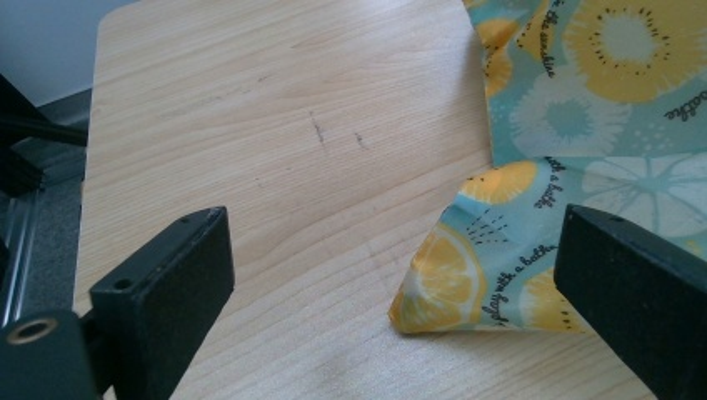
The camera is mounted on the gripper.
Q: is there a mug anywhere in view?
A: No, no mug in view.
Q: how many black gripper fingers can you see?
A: Two gripper fingers.
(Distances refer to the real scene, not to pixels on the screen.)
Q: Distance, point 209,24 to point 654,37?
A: About 324 mm
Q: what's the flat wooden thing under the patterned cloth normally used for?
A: It's a tabletop, used for putting things on or working at.
